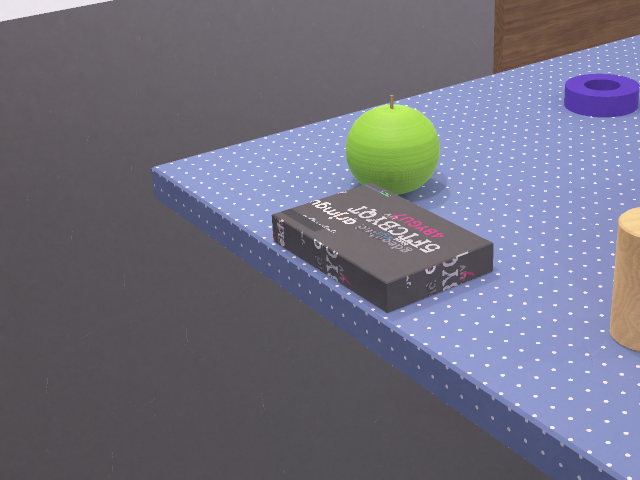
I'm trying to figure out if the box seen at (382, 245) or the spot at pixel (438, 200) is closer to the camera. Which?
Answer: The box seen at (382, 245).
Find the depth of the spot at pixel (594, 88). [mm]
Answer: 1030 mm.
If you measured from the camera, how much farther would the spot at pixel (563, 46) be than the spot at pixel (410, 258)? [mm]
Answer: 2219 mm.
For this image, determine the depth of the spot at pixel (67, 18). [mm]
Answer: 5011 mm.
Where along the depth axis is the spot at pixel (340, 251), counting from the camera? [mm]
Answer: 730 mm.
